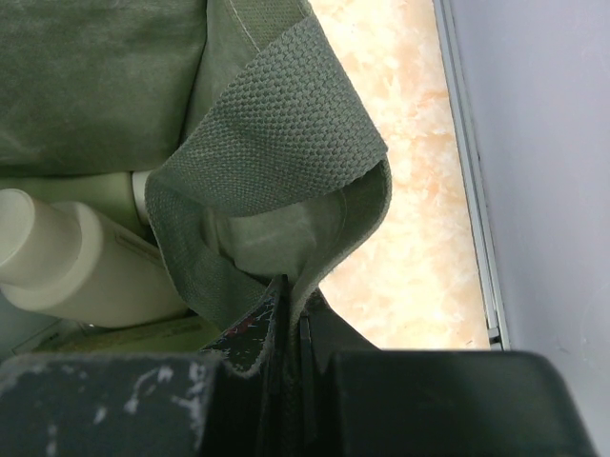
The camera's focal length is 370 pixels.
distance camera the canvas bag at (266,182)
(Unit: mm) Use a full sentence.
Measured from the camera, the canvas bag at (266,182) is 121 mm away.
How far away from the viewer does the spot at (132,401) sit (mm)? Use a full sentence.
The distance from the camera to the spot at (132,401) is 31 mm.
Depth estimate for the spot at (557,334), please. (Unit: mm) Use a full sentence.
In this image, the depth of the spot at (557,334) is roughly 415 mm.
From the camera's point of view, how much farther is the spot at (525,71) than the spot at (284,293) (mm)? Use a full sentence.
Measured from the camera, the spot at (525,71) sits behind the spot at (284,293) by 283 mm.
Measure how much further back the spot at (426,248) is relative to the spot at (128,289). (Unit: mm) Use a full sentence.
Along the viewing axis, the spot at (426,248) lies beyond the spot at (128,289) by 167 mm.
